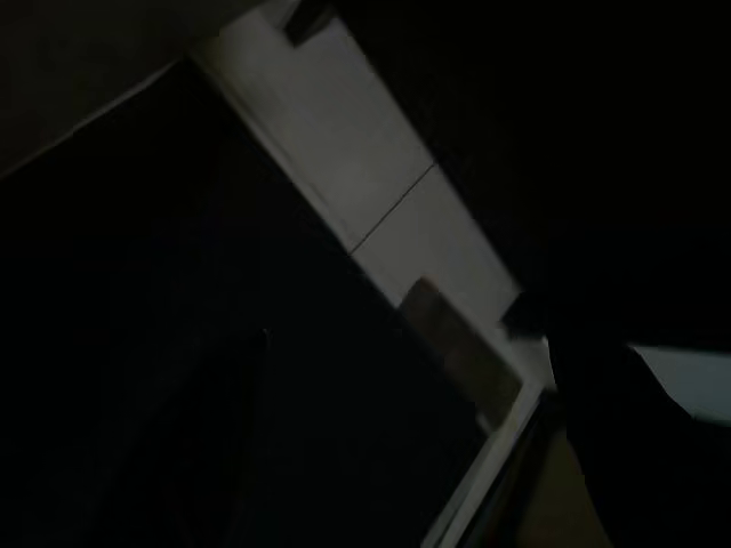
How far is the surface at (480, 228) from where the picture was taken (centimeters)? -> 96.0cm
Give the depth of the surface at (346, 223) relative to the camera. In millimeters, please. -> 812mm
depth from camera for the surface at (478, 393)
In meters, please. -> 0.953m
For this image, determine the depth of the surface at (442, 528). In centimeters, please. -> 87.5cm
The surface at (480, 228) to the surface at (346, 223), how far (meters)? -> 0.309m
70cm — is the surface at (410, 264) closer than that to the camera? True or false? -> False
